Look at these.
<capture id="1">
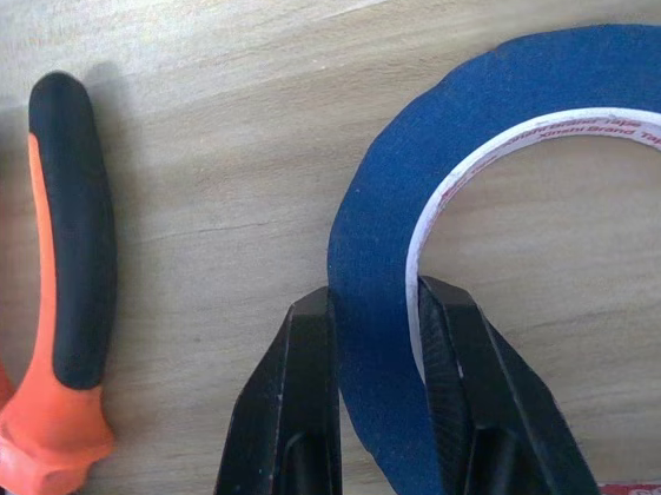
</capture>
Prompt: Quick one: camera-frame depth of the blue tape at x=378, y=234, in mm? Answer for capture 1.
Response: 99 millimeters.

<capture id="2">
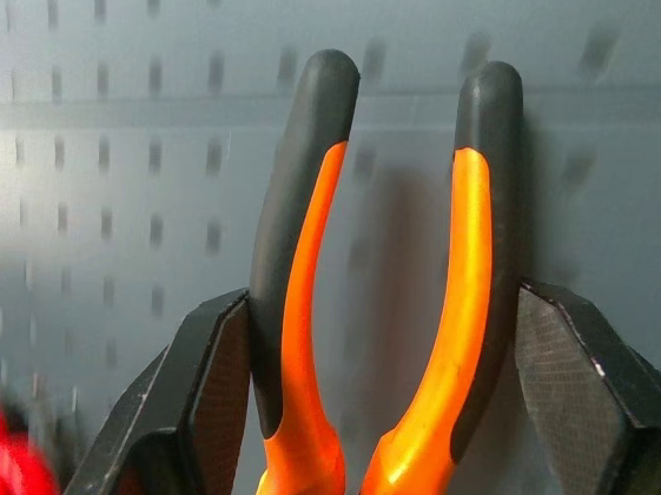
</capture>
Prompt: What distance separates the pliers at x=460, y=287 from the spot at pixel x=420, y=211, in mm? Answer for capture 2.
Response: 34 millimeters.

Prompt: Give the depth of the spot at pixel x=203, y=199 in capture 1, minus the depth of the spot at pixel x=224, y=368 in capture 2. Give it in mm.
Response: 48 millimeters.

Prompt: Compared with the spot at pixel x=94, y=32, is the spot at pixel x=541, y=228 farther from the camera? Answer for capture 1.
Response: No.

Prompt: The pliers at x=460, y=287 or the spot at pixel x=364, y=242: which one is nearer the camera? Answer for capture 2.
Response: The pliers at x=460, y=287.

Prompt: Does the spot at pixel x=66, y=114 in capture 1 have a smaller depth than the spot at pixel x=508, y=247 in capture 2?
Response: No.

